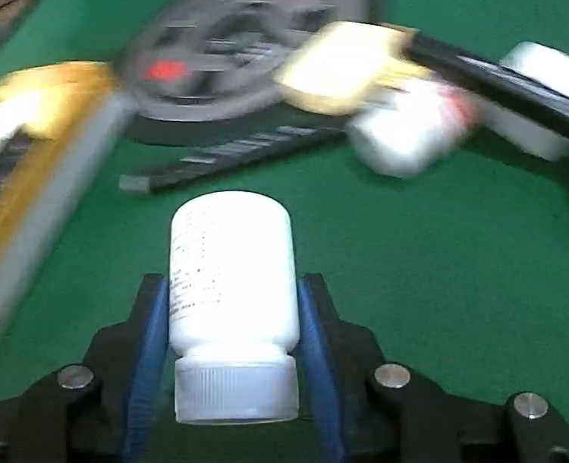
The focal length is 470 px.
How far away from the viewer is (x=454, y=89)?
20.1cm

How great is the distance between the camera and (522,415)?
7.2 cm

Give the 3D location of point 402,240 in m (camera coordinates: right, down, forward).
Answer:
(0.053, 0.005, 0.208)

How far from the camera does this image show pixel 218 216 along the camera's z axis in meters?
0.120

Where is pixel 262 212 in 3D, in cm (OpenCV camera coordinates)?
(-0.6, -0.5, 12.5)

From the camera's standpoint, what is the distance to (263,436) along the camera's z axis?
180 millimetres

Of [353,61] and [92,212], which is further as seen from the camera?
[92,212]

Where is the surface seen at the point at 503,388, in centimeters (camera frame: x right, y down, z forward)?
(8.5, 6.3, 16.1)

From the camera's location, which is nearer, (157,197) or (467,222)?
(467,222)

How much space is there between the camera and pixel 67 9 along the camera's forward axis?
0.499m

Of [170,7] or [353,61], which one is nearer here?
[353,61]

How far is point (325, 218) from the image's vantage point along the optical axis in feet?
0.744

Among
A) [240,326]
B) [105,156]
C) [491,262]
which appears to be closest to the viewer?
[240,326]

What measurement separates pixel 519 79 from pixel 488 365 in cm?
11.5

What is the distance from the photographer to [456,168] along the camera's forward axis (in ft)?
0.711

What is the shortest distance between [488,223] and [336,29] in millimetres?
149

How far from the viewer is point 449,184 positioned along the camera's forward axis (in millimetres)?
214

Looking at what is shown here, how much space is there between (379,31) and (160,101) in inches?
6.40

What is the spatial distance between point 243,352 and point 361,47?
7.86 inches

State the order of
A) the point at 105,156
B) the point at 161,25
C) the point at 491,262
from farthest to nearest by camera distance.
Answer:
1. the point at 161,25
2. the point at 105,156
3. the point at 491,262

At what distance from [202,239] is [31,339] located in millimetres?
187

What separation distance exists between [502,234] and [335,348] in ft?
0.435

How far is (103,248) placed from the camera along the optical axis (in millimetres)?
261
